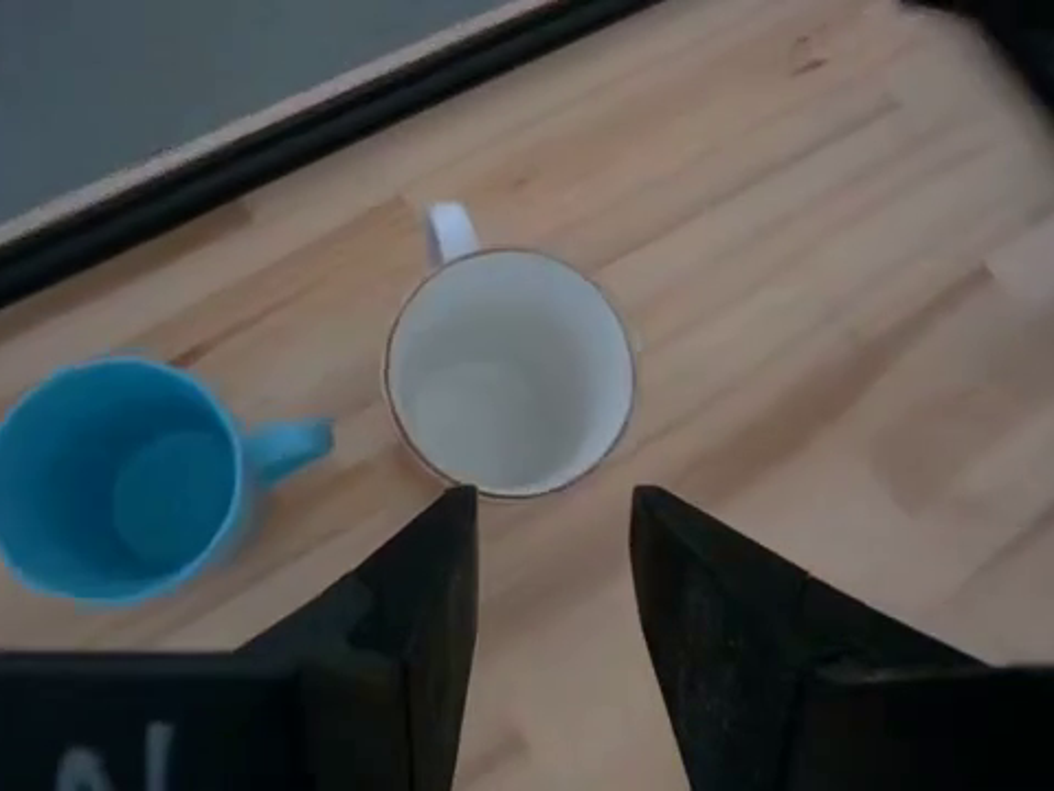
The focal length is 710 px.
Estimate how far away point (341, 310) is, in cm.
37.3
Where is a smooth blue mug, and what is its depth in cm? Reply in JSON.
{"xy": [124, 480], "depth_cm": 33.2}
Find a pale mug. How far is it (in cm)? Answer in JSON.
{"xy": [508, 354], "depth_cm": 27.7}
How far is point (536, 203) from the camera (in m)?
0.405
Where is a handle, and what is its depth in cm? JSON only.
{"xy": [284, 447], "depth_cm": 27.4}
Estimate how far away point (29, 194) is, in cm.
121.9
